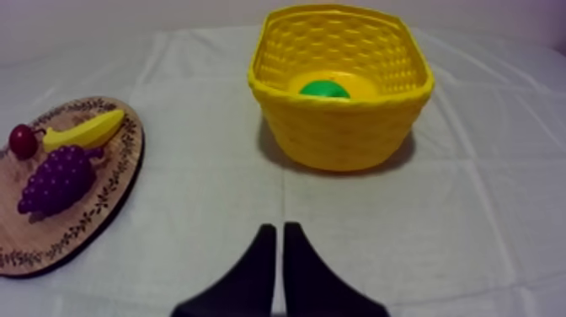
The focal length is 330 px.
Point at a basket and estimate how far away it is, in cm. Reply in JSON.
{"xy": [345, 135], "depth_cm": 28.9}
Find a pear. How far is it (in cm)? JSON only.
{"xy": [324, 87], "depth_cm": 35.4}
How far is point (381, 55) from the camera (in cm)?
41.3
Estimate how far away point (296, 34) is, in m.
0.416
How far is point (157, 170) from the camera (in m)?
0.349
